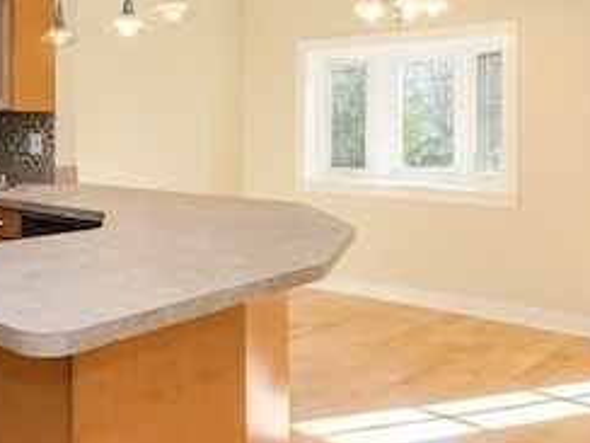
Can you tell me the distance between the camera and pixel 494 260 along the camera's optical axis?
4.99 metres

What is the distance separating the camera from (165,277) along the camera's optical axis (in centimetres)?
165

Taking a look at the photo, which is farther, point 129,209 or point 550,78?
point 550,78

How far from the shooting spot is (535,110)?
15.7 ft

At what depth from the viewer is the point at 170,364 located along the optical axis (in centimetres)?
174

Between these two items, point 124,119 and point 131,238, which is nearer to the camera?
point 131,238

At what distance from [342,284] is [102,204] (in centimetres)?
291

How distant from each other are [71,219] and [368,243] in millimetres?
2914

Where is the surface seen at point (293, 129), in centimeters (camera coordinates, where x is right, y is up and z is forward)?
(-4, 74, 576)

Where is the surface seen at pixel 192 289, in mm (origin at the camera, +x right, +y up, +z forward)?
(-223, -139, 1539)

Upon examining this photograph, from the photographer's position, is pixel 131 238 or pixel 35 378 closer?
pixel 35 378

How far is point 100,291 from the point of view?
4.93 ft

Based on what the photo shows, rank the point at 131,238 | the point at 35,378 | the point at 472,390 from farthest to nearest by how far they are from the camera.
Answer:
the point at 472,390 > the point at 131,238 > the point at 35,378

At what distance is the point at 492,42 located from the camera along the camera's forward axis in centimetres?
496

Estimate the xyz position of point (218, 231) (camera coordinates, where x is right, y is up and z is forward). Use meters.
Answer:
(-0.25, -0.03, 2.30)

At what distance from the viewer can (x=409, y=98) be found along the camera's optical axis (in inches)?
214

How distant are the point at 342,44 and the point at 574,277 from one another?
2155 millimetres

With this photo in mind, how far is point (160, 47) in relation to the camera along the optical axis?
513cm

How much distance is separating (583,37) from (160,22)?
2721 millimetres

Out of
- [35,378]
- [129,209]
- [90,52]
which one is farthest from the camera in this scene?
[90,52]

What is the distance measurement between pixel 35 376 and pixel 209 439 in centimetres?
51

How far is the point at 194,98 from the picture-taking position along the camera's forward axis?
217 inches

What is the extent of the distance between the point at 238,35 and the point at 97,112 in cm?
165
